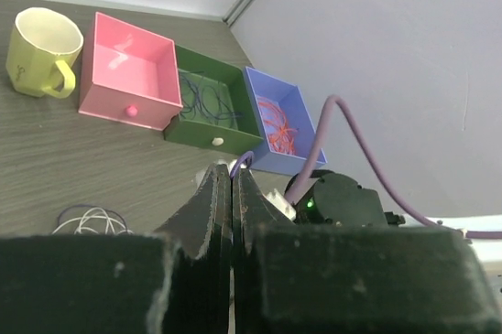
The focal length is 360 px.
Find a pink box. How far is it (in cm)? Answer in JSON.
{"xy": [144, 99], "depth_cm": 56.5}
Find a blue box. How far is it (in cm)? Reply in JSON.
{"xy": [275, 90], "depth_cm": 88.9}
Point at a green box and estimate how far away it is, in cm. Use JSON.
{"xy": [217, 80], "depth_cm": 82.2}
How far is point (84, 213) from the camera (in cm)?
48.0
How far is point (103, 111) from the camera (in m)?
0.571
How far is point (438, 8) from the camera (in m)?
0.715
